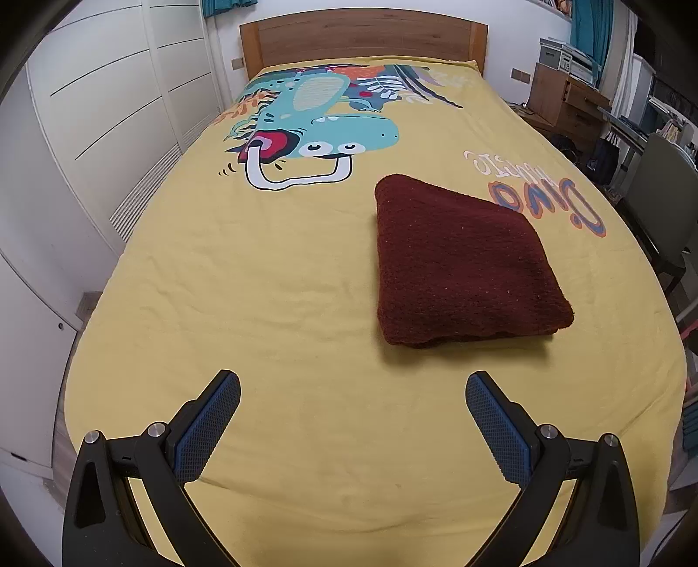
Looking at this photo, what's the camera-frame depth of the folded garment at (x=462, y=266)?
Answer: 0.292 metres
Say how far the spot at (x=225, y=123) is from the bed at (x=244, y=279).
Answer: 0.864 metres
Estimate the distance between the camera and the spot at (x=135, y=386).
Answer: 0.289 metres
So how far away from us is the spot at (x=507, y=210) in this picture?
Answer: 0.343 metres
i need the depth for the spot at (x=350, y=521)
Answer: 0.206 metres
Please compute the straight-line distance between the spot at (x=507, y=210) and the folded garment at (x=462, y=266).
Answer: 0.150 metres
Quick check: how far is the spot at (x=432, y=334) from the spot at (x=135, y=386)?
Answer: 0.422 metres
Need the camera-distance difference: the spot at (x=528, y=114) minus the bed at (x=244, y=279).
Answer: 0.826 metres
